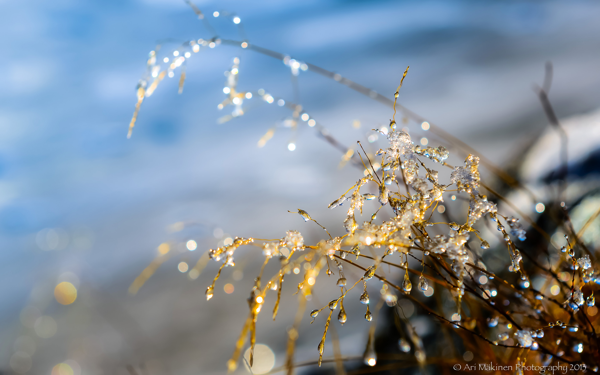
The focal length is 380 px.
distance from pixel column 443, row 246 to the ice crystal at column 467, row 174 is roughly 2.7 centimeters
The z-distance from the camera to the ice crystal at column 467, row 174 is 12.2 centimeters.
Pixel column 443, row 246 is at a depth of 11.0 centimeters.
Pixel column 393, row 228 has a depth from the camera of 11.6 centimeters.
